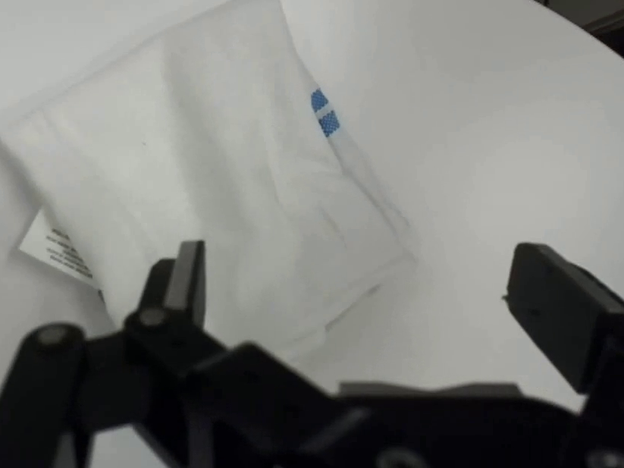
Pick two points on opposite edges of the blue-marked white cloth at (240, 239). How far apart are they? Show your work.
True size ≈ 19.1 cm
Edge pixels: (126, 55), (307, 347)
Apparent size = √((307 − 126)² + (347 − 55)²) = 344 px
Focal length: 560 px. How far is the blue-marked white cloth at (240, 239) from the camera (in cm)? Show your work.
Depth = focal length × true size / apparent size = 560 × 19.1 / 344 = 31.1 cm
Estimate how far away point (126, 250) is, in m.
0.29
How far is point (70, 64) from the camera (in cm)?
29.9
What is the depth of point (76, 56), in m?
0.30
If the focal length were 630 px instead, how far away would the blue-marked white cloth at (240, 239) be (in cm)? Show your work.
Depth = focal length × true size / apparent size = 630 × 19.1 / 344 = 35.0 cm
